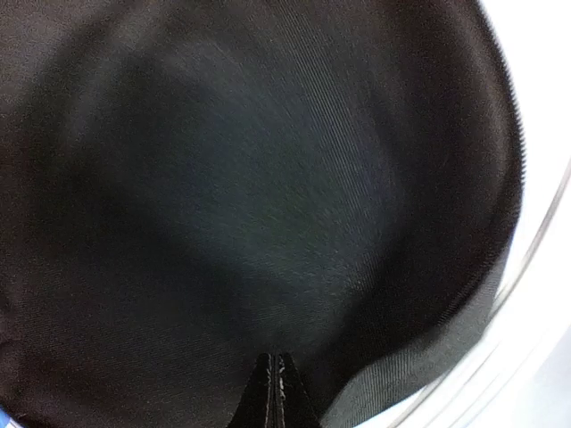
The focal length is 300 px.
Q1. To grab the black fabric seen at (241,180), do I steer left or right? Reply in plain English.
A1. The lateral correction needed for the black fabric seen at (241,180) is to the left.

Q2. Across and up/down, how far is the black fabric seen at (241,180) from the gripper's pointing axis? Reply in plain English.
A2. Aligning the claw with the black fabric seen at (241,180) in the end effector's frame takes 1.4 cm left and 4.9 cm up.

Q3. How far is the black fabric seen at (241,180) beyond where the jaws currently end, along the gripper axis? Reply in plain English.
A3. The along-axis distance from the fingertips to the black fabric seen at (241,180) works out to 4.2 cm.

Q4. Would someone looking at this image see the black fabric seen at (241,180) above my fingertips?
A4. Yes.

